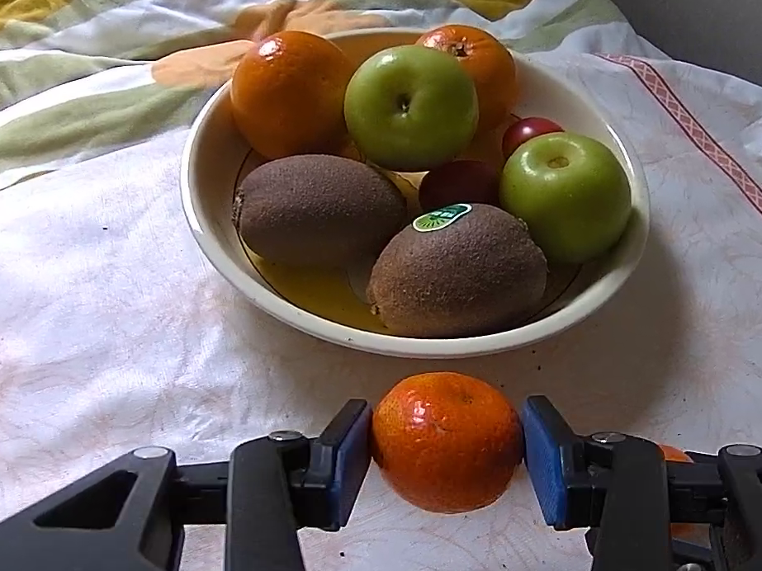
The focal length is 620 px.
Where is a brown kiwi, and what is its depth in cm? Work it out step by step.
Position in the image: (465, 276)
Edge pixels: (370, 276), (546, 265)
Size in pixels = √((546 − 370)² + (276 − 265)²) = 176 px
Actual size ≈ 6.3 cm
Depth = focal length × actual size ÷ size in pixels = 620 × 6.3 ÷ 176 = 22.2 cm
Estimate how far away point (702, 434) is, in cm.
23.0
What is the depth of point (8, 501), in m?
0.170
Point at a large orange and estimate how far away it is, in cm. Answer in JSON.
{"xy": [447, 436], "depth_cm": 12.5}
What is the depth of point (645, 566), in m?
0.067
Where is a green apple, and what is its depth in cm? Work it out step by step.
Position in the image: (409, 101)
Edge pixels: (344, 108), (478, 108)
Size in pixels = 478 − 344 = 134 px
Actual size ≈ 5.3 cm
Depth = focal length × actual size ÷ size in pixels = 620 × 5.3 ÷ 134 = 24.5 cm
